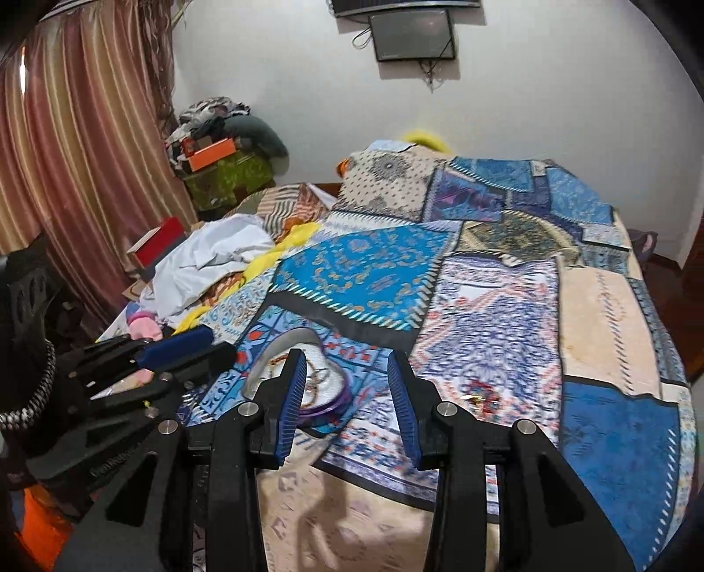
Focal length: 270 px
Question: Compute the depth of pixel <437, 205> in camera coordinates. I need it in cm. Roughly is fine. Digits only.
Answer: 60

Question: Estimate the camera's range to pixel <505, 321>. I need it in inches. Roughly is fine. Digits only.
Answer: 9

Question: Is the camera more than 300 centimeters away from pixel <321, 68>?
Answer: No

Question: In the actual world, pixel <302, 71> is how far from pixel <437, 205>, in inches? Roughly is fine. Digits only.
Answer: 51

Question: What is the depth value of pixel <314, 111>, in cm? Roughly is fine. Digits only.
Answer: 136

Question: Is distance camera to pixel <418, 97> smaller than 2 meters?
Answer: Yes

